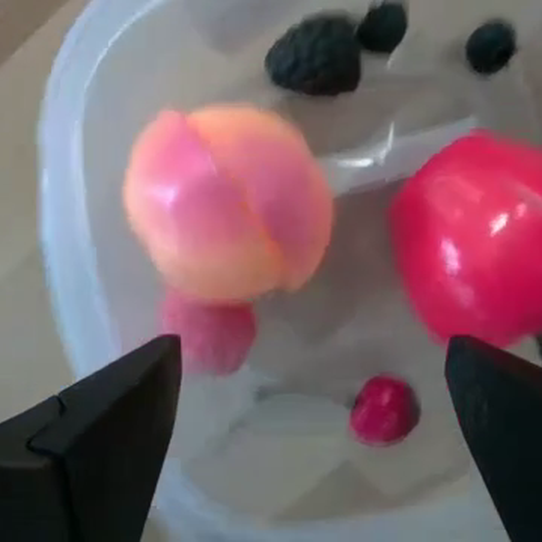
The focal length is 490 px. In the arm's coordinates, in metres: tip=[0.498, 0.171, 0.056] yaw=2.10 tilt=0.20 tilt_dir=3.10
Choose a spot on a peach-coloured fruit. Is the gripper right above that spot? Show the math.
Peach-coloured fruit: pixel (229, 202)
Where the gripper would land: (291, 299)
Error right in the image ~ -0.020 m
Error up in the image ~ 0.035 m
Image right, in the arm's axes = (cos(yaw), sin(yaw)) = (cos(2.10), sin(2.10)) = (-0.505, 0.863)
Image up, in the arm's axes = (-sin(yaw), cos(yaw)) = (-0.863, -0.505)
Move = error right * image right + error up * image up = -0.020 * (-0.505, 0.863) + 0.035 * (-0.863, -0.505) = (-0.020, -0.035) m
Target = tip + move = (0.498, 0.171) + (-0.020, -0.035) = (0.478, 0.136) m
Distance to move = sqrt((-0.020)**2 + (-0.035)**2) = 0.040 m
Lined up (within 0.02 m)? 0.040 >= 0.02, so no
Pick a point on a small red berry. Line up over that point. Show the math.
Small red berry: pixel (384, 407)
Where the gripper would land: (291, 299)
Error right in the image ~ 0.031 m
Error up in the image ~ -0.036 m
Image right, in the arm's axes = (cos(yaw), sin(yaw)) = (cos(2.10), sin(2.10)) = (-0.505, 0.863)
Image up, in the arm's axes = (-sin(yaw), cos(yaw)) = (-0.863, -0.505)
Move = error right * image right + error up * image up = 0.031 * (-0.505, 0.863) + (-0.036) * (-0.863, -0.505) = (0.015, 0.045) m
Target = tip + move = (0.498, 0.171) + (0.015, 0.045) = (0.513, 0.216) m
Distance to move = sqrt(0.015**2 + 0.045**2) = 0.047 m
Lined up before moving (within 0.02 m)? 0.047 >= 0.02, so no
